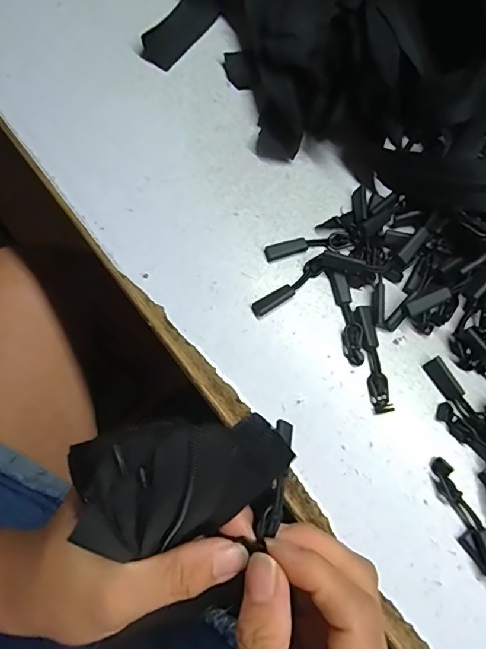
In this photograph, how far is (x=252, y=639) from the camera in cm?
17.0

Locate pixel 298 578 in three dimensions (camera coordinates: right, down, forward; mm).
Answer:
(21, 97, 176)

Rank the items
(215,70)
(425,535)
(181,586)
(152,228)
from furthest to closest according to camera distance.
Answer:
(215,70) > (152,228) > (425,535) > (181,586)

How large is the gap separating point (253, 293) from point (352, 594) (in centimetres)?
15.2

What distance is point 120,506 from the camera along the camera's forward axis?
6.21 inches

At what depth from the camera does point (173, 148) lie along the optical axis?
0.286 meters

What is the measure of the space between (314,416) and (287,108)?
180mm

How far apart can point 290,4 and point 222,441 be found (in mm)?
259

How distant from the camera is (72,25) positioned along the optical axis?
0.316 m

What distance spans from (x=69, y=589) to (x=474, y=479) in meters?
0.194

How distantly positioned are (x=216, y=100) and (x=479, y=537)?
289 millimetres

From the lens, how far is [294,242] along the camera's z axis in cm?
26.7

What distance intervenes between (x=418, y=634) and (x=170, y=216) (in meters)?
0.249

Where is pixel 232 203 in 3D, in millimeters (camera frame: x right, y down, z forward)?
(-6, -73, 277)

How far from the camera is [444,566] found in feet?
0.734

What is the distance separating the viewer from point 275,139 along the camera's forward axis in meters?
0.285

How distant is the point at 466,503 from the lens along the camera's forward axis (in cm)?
22.8

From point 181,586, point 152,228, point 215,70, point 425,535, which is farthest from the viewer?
point 215,70

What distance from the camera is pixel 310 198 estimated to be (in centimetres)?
27.9

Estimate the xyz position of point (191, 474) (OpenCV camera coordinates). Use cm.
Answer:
(-1.8, 5.2, 15.8)

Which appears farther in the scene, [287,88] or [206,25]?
[206,25]

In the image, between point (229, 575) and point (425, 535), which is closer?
point (229, 575)

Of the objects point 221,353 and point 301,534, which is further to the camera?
point 221,353
